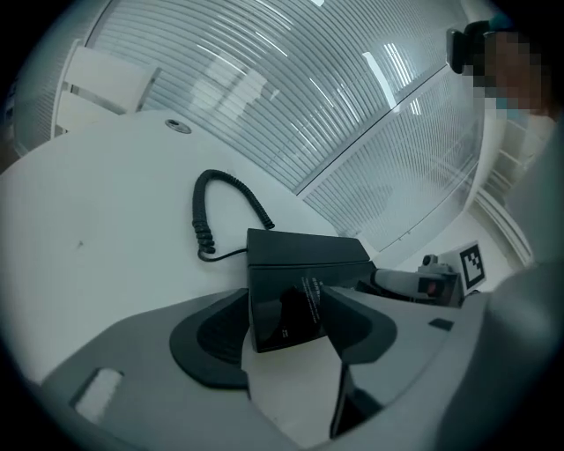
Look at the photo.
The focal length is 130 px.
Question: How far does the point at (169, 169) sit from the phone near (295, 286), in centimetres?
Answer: 21.2 cm.

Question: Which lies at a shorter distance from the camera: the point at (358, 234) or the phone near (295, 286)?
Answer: The phone near (295, 286).

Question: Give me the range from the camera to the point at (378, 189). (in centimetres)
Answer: 58.9 cm.

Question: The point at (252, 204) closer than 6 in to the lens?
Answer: No.

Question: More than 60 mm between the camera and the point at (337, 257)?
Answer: Yes.

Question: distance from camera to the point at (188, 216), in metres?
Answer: 0.130 m.

